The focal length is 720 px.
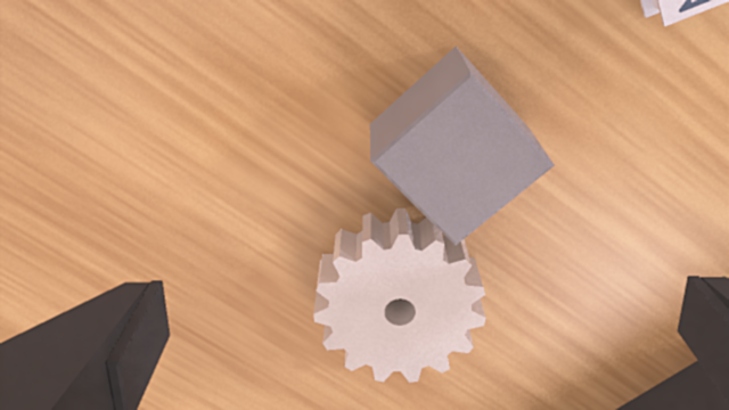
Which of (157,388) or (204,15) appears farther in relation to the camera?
(157,388)

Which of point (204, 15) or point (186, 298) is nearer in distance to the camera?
point (204, 15)

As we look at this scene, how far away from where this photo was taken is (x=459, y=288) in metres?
0.16

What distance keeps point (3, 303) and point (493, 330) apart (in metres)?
0.12

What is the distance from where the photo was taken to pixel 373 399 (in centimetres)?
19.3

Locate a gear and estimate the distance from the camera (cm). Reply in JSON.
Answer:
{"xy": [388, 276], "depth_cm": 16.2}

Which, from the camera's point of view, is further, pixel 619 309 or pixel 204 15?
pixel 619 309

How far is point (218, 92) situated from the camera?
0.525ft

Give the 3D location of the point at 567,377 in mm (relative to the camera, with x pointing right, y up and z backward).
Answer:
(54, -46, -190)

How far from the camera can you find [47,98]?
16.1 cm

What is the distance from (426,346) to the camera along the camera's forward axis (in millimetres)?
170

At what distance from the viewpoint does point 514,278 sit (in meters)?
0.18

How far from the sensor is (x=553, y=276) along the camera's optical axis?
0.584ft

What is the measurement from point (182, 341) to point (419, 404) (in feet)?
0.21

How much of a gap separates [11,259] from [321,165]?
0.08m

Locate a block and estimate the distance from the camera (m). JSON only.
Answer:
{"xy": [456, 147], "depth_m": 0.138}

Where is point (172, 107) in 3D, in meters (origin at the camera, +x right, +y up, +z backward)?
(-0.043, 0.022, -0.162)

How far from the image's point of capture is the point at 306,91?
16.0cm
